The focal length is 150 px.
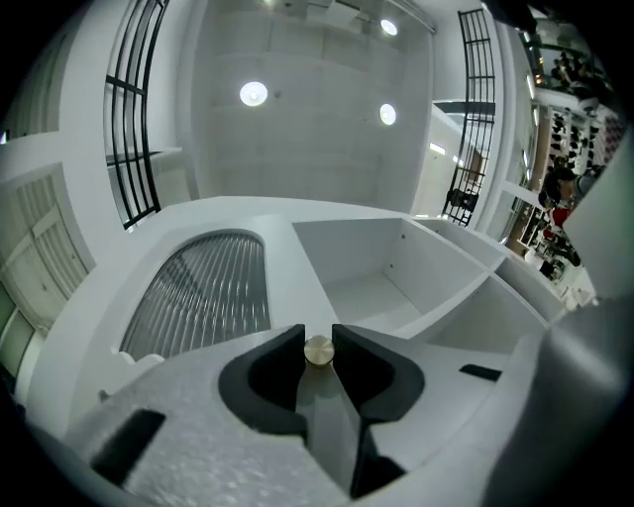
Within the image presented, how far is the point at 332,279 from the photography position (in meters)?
0.508

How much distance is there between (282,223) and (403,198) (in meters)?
5.477

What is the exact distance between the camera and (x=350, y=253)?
475mm

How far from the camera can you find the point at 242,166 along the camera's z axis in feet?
10.968

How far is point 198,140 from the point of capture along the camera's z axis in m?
2.162

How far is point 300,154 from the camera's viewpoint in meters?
3.609

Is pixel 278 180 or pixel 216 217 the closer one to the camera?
pixel 216 217

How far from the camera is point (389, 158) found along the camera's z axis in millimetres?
3906

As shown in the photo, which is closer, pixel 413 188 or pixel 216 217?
pixel 216 217

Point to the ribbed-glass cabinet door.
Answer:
(203, 292)

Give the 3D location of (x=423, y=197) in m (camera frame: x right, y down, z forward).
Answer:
(3.895, -2.003, 4.619)

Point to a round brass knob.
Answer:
[317,352]

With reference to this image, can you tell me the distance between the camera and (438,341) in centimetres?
31.4

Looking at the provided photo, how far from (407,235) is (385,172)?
4816 millimetres

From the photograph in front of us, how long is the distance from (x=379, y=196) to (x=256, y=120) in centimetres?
425.1

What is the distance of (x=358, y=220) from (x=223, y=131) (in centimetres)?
437.1

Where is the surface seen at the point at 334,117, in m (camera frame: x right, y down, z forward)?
(0.461, -3.604, 3.172)

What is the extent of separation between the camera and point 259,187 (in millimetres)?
3813

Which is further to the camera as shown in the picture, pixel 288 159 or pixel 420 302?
pixel 288 159
